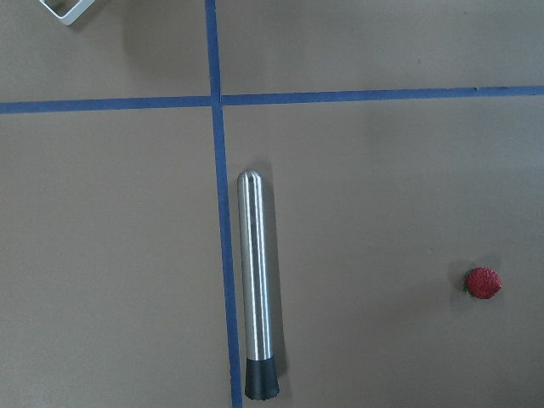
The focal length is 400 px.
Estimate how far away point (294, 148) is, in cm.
38.5
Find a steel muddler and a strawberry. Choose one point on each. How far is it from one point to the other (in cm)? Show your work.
Steel muddler: at (256, 285), depth ≈ 36.5 cm
Strawberry: at (482, 283), depth ≈ 38.7 cm
Difference in the image plane ≈ 22.1 cm
Depth difference = 38.7 - 36.5 = 2.2 cm
Straight-line distance = √(difference in the image plane² + depth difference²) = √(22.1² + 2.2²) = 22.2 cm
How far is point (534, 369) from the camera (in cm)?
42.0
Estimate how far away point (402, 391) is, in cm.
40.2
